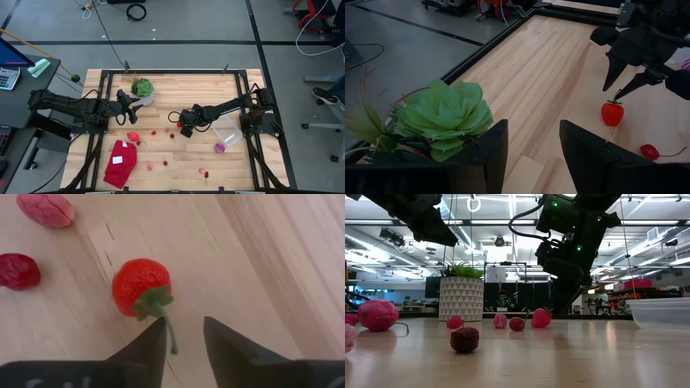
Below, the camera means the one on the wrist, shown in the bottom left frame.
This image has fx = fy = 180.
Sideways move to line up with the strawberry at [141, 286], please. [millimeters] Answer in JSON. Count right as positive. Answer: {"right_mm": -27}
